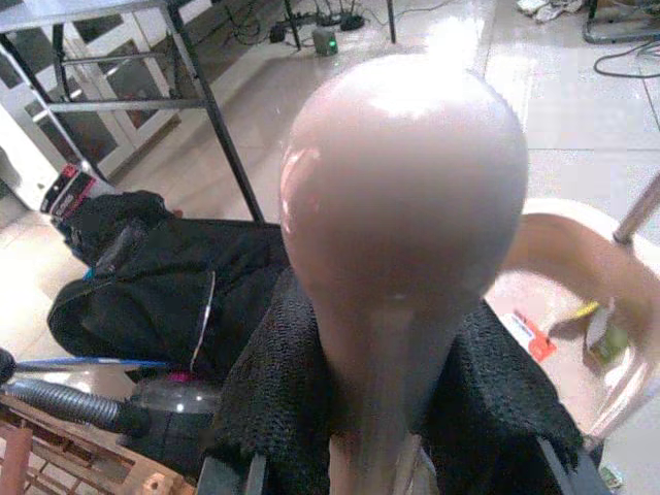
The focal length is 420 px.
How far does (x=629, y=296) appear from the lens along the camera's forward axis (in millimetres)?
462

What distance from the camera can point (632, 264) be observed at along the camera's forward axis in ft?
1.477

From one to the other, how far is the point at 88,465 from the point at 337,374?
0.460 metres

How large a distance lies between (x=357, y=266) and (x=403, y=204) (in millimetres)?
12

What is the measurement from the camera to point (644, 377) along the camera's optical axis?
429 millimetres

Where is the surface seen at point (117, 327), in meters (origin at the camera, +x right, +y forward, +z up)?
(-0.328, 0.638, -0.116)

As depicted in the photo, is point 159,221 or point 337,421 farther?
point 159,221

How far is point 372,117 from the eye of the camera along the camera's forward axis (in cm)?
6.4

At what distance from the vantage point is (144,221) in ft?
3.314

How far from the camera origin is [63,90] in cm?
108.7

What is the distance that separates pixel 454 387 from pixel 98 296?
71.5cm

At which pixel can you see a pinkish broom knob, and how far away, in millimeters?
(401, 197), 63 millimeters

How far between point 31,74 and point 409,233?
134.7 centimetres

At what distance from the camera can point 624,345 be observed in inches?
18.34

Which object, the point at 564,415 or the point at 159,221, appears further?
the point at 159,221

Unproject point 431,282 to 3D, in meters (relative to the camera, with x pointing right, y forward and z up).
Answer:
(0.015, 0.066, -0.005)

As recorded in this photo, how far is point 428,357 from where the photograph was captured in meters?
0.062

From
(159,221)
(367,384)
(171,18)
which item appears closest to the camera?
(367,384)
